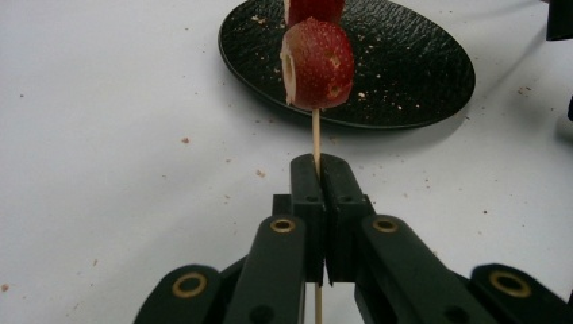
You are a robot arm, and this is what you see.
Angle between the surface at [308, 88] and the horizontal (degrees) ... 89 deg
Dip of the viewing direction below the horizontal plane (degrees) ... 51 deg
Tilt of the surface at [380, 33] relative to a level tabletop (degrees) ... 10 deg
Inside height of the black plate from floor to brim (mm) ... 14 mm
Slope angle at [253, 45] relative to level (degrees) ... 14 deg
